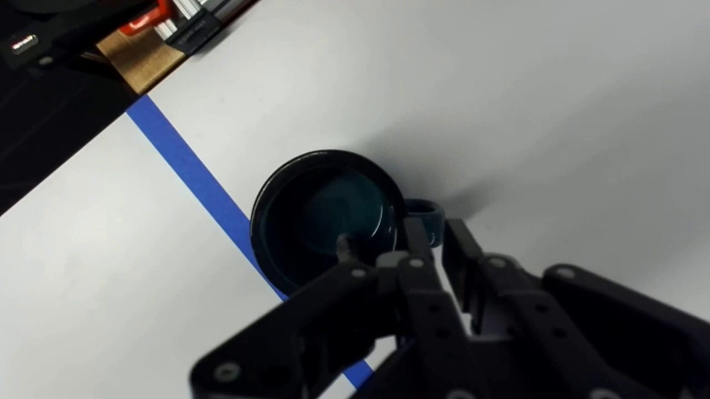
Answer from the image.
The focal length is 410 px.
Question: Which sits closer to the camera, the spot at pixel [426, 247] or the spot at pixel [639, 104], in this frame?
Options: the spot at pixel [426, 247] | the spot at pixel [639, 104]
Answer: the spot at pixel [426, 247]

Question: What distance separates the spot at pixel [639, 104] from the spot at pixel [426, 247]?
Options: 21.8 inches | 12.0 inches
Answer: 12.0 inches

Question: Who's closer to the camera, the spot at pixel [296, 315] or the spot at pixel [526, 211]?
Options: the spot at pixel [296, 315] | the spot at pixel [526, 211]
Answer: the spot at pixel [296, 315]

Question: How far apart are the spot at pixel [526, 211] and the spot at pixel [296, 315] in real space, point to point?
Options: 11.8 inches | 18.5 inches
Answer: 11.8 inches

